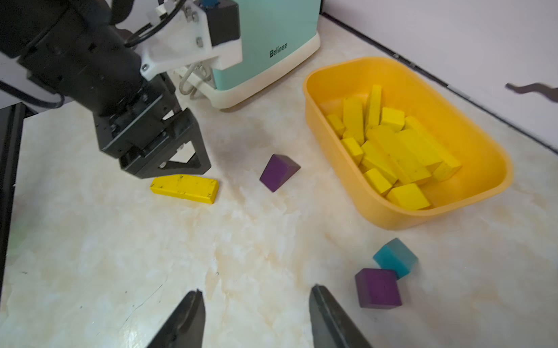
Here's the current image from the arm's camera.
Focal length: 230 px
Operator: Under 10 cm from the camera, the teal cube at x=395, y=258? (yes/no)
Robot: No
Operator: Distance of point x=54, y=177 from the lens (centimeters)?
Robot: 31.9
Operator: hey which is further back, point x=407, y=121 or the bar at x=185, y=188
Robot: point x=407, y=121
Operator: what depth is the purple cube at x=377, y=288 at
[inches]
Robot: 8.9
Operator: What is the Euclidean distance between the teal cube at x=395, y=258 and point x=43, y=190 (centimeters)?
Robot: 47.4
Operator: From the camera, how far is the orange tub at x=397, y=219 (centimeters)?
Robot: 25.1
